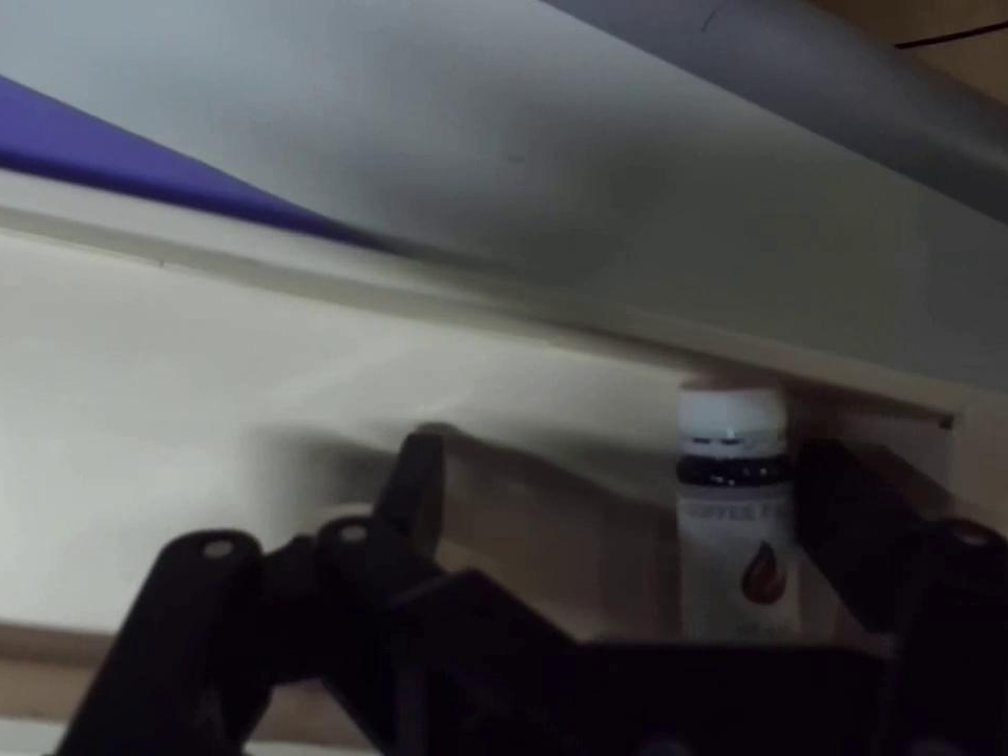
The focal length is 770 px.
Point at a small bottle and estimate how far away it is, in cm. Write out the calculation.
Pixel: (733, 470)
Endpoints: (677, 516), (792, 513)
Size in pixels = sqrt((792 - 677)**2 + (516 - 513)**2) = 115 px
Actual size ~ 2.3 cm
Distance = focal length * actual size / size in pixels = 770 * 2.3 / 115 = 15.4 cm
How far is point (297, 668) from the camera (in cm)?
11.5
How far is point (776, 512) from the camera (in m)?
0.158
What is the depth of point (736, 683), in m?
0.089
